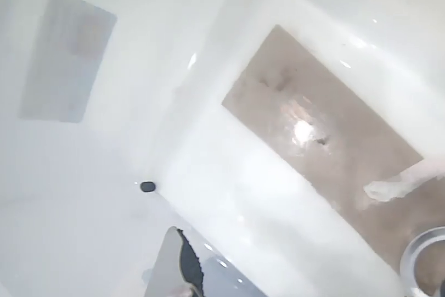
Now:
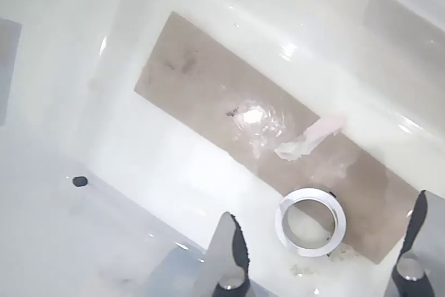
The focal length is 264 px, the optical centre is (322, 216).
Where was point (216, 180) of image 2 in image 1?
[292, 210]
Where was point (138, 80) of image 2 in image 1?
[227, 93]
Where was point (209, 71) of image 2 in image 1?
[306, 93]
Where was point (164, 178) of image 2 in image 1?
[236, 200]
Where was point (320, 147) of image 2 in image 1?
[417, 192]
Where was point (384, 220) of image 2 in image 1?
out of view
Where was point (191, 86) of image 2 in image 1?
[283, 107]
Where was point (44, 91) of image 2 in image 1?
[125, 91]
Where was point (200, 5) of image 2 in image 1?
[307, 21]
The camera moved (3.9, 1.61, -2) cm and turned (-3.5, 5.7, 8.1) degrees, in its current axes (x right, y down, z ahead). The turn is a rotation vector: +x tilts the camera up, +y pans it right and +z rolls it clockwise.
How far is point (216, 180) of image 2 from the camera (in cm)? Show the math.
Match in image 1: (292, 210)
Lens distortion: small
With the camera's turn undone = (292, 210) rotated by (3.5, -5.7, -8.1) degrees = (263, 200)
Parallax in x = 263 - 216 = 47 px
Pixels from centre = 263 - 322 = -59 px
Depth = (focal length · move right - pixels from centre · move ahead) / parallax = (264 · 3.9 - (-59) · (-2)) / 47 = (1029.6 - 118) / 47 = 911.6 / 47 = 19.4 cm
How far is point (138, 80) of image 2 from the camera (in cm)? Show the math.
Match in image 1: (227, 93)
Lens distortion: too large to triangulate
Estimated depth ≈ 17.3 cm
